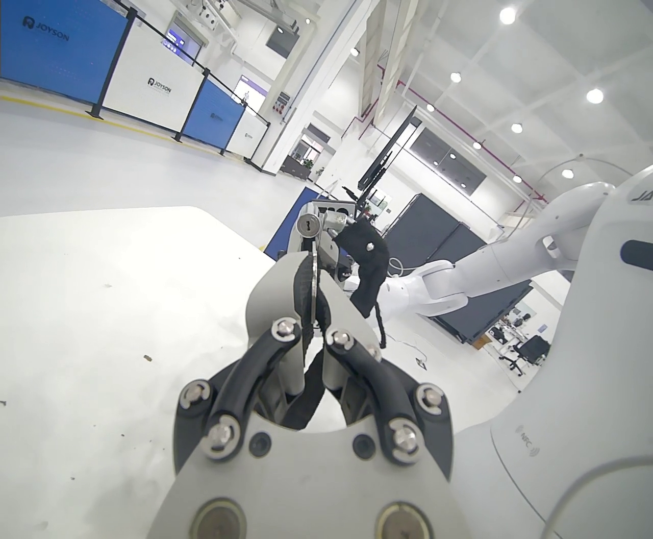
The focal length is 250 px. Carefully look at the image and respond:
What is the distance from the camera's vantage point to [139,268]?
0.407 meters

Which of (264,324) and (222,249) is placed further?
(222,249)

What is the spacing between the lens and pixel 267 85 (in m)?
5.770

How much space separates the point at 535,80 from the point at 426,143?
8.675 feet

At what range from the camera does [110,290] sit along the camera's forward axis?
338 millimetres

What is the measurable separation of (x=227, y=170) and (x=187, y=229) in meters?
4.328

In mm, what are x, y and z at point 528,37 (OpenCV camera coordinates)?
(3586, -3922, 3515)

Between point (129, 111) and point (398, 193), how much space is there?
606.5 cm

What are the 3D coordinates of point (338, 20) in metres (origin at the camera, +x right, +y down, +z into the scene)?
(0.537, -5.164, 4.663)

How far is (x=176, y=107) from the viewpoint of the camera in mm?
3591

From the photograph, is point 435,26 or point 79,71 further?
point 435,26

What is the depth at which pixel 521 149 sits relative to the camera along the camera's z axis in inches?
228.91

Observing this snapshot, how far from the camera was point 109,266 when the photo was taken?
1.222 feet

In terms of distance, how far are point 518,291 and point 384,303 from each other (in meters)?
4.879

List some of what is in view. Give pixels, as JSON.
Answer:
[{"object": "flat metal key", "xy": [314, 287]}]

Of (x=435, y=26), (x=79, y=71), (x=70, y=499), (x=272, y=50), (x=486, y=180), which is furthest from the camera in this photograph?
(x=486, y=180)

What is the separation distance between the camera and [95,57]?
2201 millimetres

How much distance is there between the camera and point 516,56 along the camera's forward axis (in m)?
4.003
